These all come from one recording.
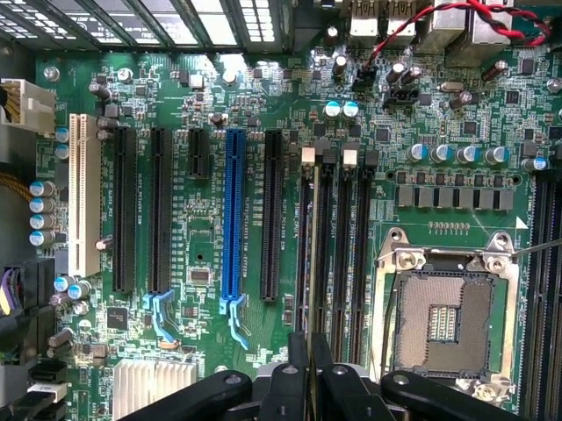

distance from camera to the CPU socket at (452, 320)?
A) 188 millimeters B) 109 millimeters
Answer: A
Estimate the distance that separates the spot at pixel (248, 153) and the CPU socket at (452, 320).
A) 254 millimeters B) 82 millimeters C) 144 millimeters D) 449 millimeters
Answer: C
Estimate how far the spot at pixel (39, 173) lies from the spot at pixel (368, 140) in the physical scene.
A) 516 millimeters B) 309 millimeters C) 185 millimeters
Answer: C
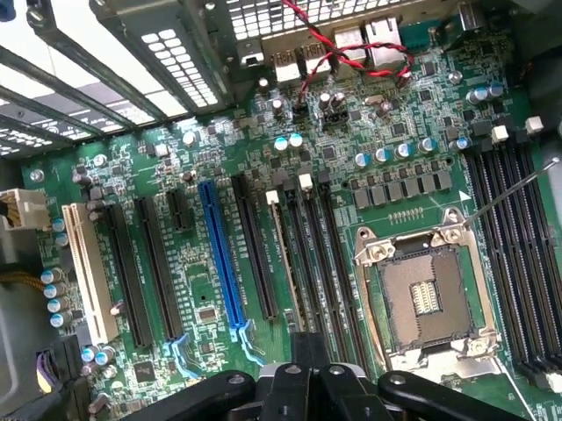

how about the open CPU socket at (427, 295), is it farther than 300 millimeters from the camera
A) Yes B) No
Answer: B
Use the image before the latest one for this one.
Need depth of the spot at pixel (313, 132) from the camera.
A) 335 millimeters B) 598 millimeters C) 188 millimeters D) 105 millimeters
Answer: C
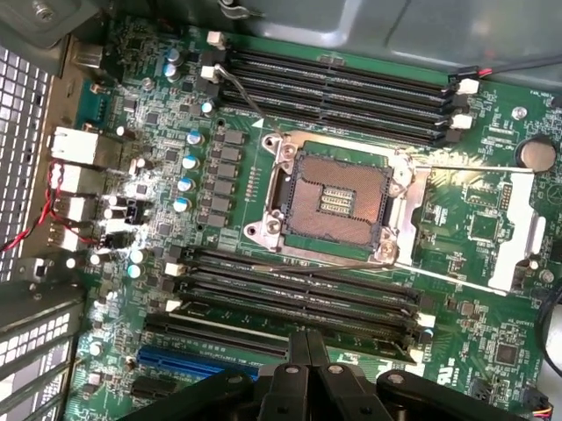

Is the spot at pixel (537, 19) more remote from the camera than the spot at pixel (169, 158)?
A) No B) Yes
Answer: A
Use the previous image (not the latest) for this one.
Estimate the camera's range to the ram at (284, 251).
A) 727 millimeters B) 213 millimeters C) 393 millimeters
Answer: B
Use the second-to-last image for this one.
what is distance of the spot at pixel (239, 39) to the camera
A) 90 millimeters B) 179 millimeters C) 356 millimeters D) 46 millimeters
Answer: B
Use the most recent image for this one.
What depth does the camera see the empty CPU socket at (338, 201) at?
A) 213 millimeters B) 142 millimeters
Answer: A
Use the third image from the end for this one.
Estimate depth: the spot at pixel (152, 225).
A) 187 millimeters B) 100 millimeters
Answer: A
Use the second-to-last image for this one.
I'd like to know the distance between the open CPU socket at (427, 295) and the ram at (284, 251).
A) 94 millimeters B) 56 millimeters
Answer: A
